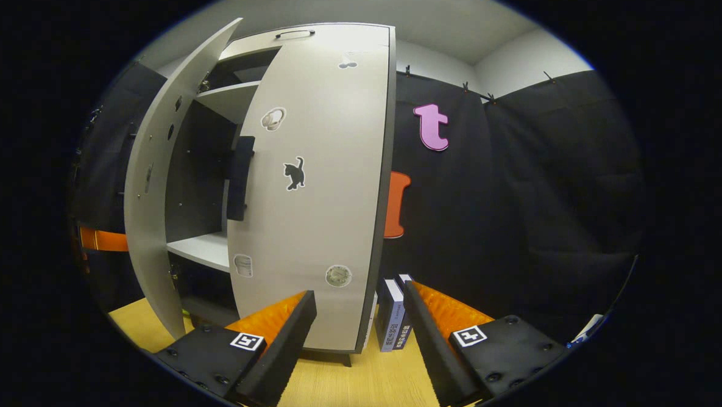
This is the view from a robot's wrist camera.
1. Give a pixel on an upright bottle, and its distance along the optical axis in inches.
This image doesn't seem to have an upright bottle in it.
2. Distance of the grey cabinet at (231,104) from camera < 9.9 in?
No.
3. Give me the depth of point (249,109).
Maybe 11.5 in.
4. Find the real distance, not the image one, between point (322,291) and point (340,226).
They're about 5.6 in apart.
